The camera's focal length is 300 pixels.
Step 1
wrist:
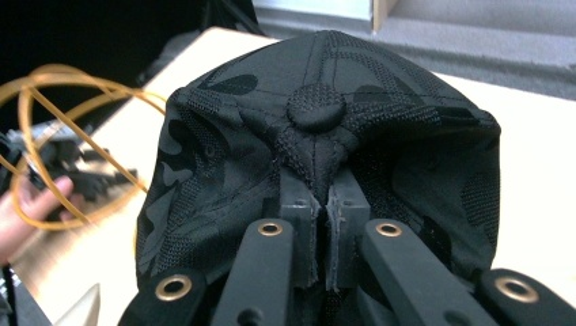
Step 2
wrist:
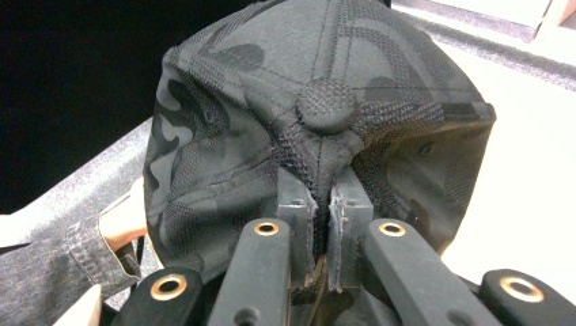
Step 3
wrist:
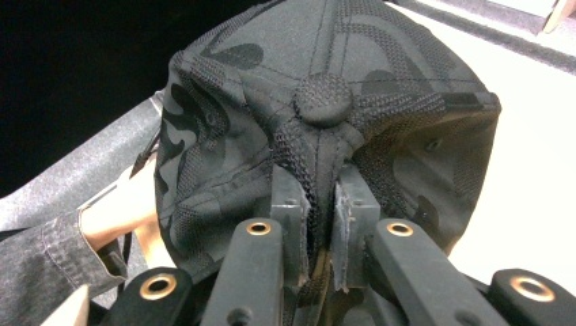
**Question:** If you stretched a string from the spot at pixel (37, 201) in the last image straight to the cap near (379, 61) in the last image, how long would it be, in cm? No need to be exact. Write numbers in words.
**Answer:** one hundred seventy-one centimetres

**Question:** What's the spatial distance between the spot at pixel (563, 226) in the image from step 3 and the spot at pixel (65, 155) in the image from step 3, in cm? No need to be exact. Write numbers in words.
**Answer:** one hundred sixty-nine centimetres

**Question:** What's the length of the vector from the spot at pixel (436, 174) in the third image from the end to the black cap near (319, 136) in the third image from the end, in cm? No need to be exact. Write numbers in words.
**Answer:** six centimetres

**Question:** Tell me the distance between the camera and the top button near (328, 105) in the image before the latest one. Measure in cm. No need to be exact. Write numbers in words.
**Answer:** nine centimetres

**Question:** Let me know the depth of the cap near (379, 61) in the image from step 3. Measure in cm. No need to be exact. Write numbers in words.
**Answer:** twelve centimetres

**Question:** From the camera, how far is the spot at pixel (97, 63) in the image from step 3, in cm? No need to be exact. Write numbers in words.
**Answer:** one hundred nineteen centimetres

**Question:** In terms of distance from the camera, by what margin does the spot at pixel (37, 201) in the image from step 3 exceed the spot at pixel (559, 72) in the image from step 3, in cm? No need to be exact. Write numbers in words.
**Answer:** ninety-three centimetres

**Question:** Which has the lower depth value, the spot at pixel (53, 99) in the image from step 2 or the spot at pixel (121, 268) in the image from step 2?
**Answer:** the spot at pixel (121, 268) in the image from step 2

